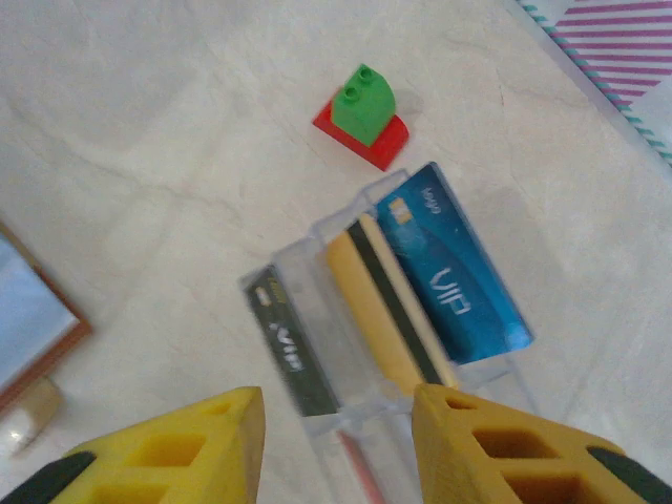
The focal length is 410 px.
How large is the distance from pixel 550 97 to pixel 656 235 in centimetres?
12.6

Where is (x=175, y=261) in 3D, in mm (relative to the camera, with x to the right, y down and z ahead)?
(-104, 6, 275)

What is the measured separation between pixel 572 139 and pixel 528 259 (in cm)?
10.1

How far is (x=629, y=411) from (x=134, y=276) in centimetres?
33.6

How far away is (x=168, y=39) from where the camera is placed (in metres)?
0.308

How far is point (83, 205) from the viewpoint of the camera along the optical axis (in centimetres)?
28.0

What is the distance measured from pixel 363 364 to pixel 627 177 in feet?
0.803

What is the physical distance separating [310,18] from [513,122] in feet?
0.570

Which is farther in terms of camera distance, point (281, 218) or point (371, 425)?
point (281, 218)

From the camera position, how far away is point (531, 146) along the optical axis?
0.989 feet

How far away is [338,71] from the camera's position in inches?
12.10

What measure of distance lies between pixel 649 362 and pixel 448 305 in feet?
0.637

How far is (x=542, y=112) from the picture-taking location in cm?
30.7

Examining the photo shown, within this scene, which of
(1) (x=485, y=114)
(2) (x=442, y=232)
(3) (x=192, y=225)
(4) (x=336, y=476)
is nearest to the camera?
(2) (x=442, y=232)

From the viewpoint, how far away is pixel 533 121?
1.002 feet

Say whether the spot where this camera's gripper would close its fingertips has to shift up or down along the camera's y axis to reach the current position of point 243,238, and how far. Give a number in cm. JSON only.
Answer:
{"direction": "up", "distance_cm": 4.5}

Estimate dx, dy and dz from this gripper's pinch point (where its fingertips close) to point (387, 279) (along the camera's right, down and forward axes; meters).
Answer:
(0.025, -0.023, 0.097)

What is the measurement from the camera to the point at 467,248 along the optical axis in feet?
0.559

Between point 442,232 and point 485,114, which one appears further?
point 485,114

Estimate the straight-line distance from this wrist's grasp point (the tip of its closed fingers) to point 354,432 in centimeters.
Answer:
17.8

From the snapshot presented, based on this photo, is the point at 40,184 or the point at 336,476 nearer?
the point at 336,476

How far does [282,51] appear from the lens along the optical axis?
0.309 metres

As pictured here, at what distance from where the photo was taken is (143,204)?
0.282 metres

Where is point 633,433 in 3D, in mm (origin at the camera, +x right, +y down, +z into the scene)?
(195, 116, 264)

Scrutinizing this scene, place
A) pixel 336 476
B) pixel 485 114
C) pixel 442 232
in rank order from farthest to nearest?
pixel 485 114 > pixel 336 476 > pixel 442 232

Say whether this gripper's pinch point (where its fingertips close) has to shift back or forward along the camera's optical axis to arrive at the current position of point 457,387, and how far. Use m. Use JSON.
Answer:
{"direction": "forward", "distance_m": 0.084}

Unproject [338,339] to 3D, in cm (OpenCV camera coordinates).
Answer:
(0.4, 4.6, 21.9)
